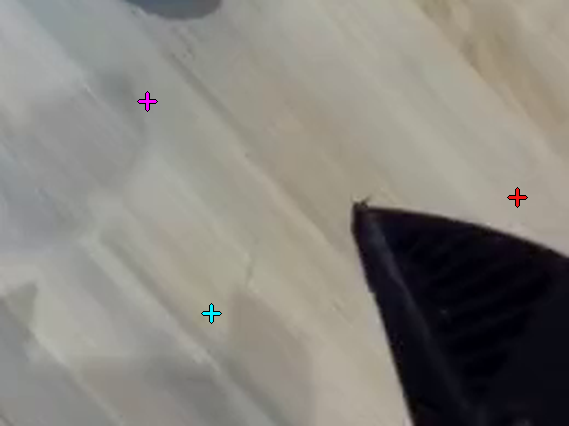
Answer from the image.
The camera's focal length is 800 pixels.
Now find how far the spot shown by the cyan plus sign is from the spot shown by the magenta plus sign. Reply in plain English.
Straight-line distance, the spot shown by the magenta plus sign to the spot shown by the cyan plus sign: 11.5 cm.
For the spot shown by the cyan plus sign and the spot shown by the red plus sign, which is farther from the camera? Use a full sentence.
Of the spot shown by the cyan plus sign and the spot shown by the red plus sign, the one sitting further away is the spot shown by the red plus sign.
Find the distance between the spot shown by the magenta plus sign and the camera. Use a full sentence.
From the viewpoint of this photo, the spot shown by the magenta plus sign is 41.1 cm away.
